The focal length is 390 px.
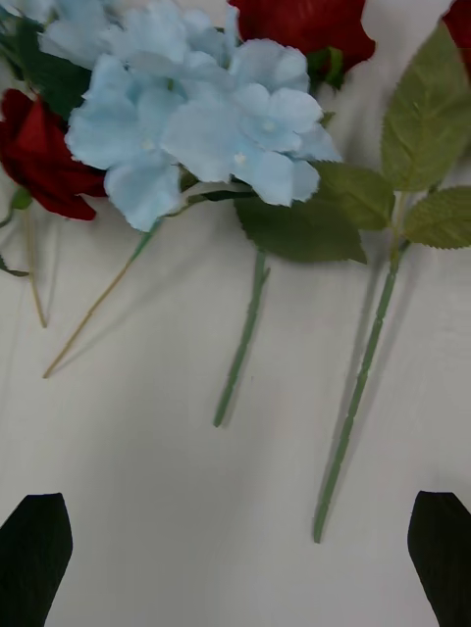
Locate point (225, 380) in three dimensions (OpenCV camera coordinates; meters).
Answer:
(-0.004, 0.048, 0.282)

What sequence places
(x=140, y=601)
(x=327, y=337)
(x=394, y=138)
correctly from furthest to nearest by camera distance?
(x=140, y=601), (x=327, y=337), (x=394, y=138)

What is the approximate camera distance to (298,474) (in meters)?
0.269

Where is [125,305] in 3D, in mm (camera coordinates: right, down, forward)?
(-83, -8, 302)

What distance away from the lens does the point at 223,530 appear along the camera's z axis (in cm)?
28.3

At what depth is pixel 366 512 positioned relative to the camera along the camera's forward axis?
0.844 ft

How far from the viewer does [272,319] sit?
273mm

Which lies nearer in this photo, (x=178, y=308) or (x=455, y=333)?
(x=455, y=333)

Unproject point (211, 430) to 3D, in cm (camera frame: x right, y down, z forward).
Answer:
(-1.4, 8.6, 28.5)

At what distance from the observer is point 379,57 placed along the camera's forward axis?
0.253 meters

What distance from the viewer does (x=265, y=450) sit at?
10.81 inches

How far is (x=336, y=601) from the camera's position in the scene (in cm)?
26.3

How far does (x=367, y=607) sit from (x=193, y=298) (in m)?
0.244

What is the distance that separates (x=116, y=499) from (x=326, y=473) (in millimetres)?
167

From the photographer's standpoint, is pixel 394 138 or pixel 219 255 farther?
pixel 219 255

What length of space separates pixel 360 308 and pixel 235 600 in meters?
0.232

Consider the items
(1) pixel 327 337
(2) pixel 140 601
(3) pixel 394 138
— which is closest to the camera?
(3) pixel 394 138

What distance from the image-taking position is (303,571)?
0.268 m

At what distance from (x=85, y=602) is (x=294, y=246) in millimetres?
332

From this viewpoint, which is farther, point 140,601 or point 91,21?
point 140,601

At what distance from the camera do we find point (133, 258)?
0.976 feet

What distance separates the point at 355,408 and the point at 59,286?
0.815 ft

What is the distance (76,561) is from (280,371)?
9.29 inches
